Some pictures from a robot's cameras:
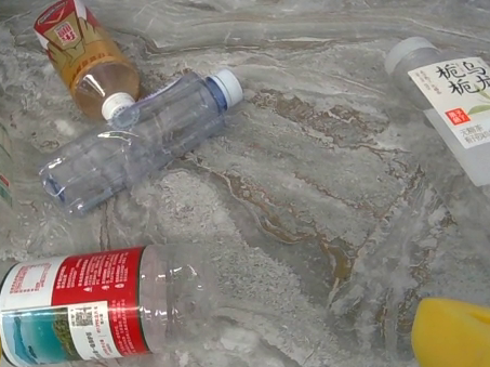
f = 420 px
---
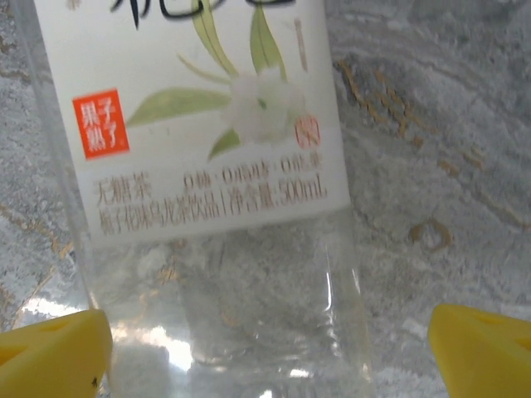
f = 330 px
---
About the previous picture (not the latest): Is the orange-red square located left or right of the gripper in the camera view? Right
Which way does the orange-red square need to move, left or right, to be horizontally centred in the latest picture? Right
